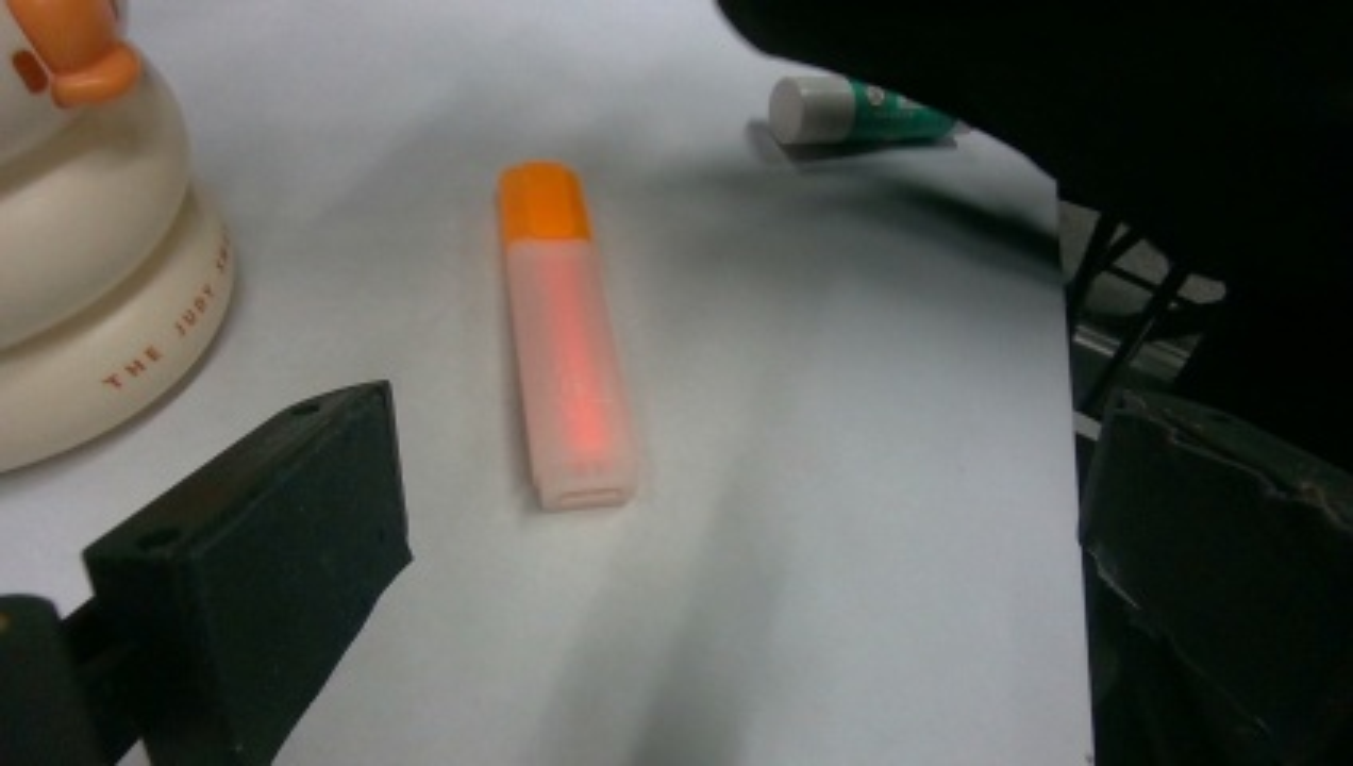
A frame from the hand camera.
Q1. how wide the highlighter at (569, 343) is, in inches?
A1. 1.0

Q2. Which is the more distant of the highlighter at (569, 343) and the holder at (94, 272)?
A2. highlighter

